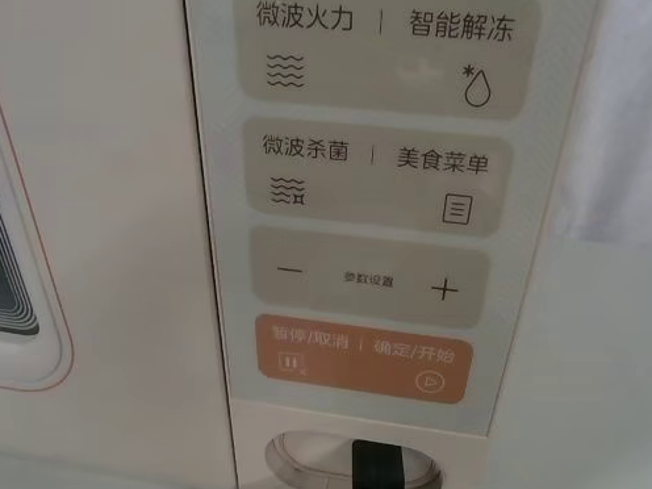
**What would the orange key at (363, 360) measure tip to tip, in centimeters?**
Looks like 6 centimeters.

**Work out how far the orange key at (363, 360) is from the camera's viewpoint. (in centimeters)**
Maybe 14 centimeters.

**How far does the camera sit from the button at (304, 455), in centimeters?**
Its depth is about 17 centimeters.

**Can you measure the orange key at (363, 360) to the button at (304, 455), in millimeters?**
Looks like 47 millimeters.

